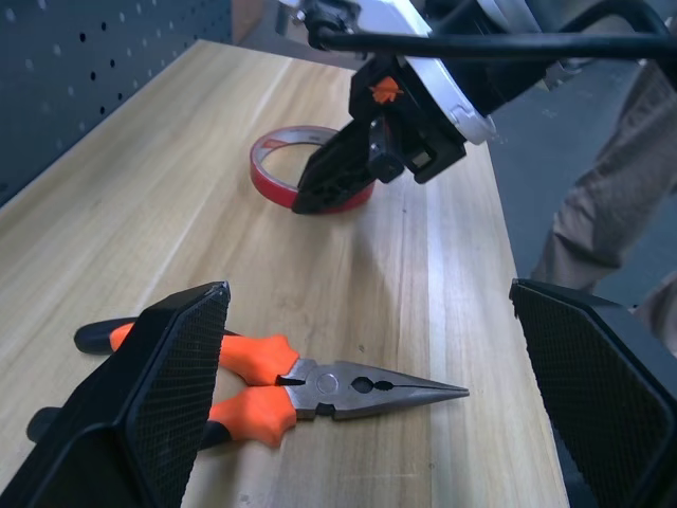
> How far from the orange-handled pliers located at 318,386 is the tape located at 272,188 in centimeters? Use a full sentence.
The distance separating the tape located at 272,188 and the orange-handled pliers located at 318,386 is roughly 13.5 cm.
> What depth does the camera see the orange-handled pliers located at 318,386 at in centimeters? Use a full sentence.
The orange-handled pliers located at 318,386 lie at roughly 16.2 cm from the camera.
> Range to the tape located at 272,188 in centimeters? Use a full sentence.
Measured from the camera, the tape located at 272,188 is 25.5 cm away.
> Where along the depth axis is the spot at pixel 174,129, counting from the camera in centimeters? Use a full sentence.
Measured from the camera, the spot at pixel 174,129 is 30.6 cm away.
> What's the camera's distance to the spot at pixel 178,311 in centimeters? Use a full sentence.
The photo places the spot at pixel 178,311 at a depth of 7.8 cm.
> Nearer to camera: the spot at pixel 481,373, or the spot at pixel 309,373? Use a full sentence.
When the spot at pixel 481,373 and the spot at pixel 309,373 are compared by distance to the camera, the closer is the spot at pixel 309,373.
